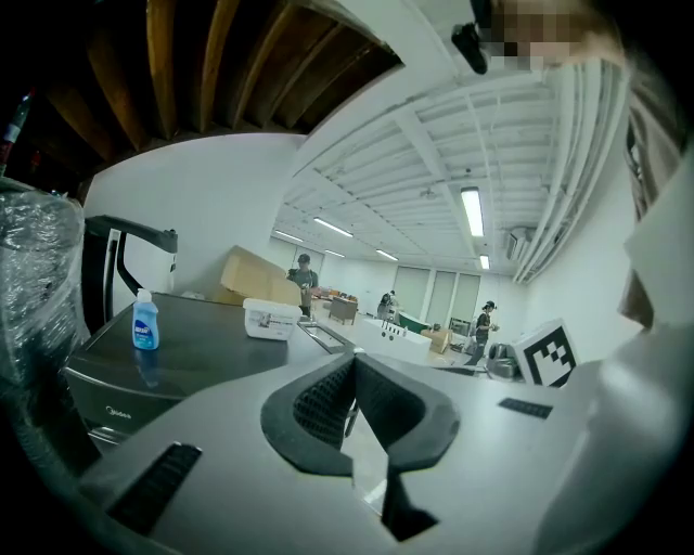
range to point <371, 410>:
0.08 metres
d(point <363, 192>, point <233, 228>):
2.14 metres
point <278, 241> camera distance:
5.28 metres
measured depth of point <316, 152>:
1.58 metres
